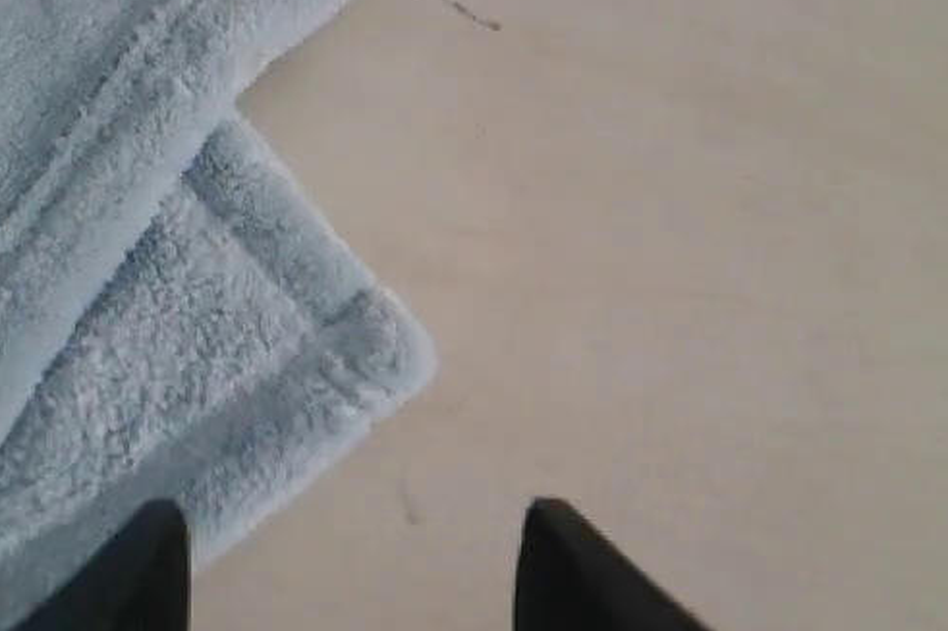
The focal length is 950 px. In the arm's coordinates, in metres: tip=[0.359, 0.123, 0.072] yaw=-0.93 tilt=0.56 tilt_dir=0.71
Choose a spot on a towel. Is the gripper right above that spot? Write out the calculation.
Towel: pixel (49, 298)
Where the gripper would land: (365, 544)
Offset right in the picture ≈ -0.069 m
Offset up in the picture ≈ 0.050 m
Picture right, in the arm's axes = (cos(yaw), sin(yaw)) = (cos(-0.93), sin(-0.93)) = (0.598, -0.802)
Picture up, in the arm's axes = (-sin(yaw), cos(yaw)) = (0.802, 0.598)
Move = offset right × picture right + offset up × picture up = -0.069 × (0.598, -0.802) + 0.050 × (0.802, 0.598) = (-0.001, 0.085) m
Target = tip + move = (0.359, 0.123) + (-0.001, 0.085) = (0.358, 0.208) m
Distance to move = √((-0.001)² + 0.085²) = 0.085 m
Lined up (within 0.02 m)? 0.085 ≥ 0.02, so no
